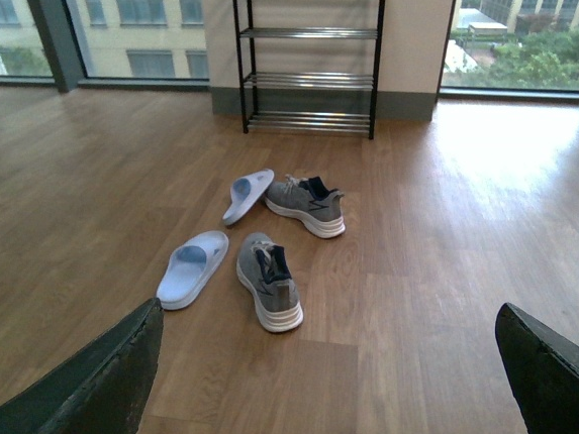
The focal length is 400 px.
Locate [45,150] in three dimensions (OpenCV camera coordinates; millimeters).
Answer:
(-927, -252, 1542)

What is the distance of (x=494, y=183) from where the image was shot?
50.02 inches

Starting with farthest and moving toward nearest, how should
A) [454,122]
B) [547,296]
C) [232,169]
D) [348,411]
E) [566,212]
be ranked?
[454,122] > [232,169] > [566,212] > [547,296] > [348,411]

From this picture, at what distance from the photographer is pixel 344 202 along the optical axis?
3.872ft

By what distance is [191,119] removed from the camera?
179.8 centimetres

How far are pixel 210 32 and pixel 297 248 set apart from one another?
1113 mm

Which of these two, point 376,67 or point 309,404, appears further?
point 376,67

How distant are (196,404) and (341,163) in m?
0.966

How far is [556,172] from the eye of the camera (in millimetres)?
1328

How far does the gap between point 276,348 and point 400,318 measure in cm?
25.2

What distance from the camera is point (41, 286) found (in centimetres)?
88.4

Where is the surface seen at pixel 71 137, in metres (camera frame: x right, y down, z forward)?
(-0.886, -0.322, 1.645)

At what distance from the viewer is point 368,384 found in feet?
2.184

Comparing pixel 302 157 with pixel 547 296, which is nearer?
pixel 547 296

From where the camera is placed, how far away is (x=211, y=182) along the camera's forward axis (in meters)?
1.294

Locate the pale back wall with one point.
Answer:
(419, 36)

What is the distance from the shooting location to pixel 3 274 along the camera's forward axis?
92.2cm

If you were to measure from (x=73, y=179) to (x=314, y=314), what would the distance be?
985 millimetres
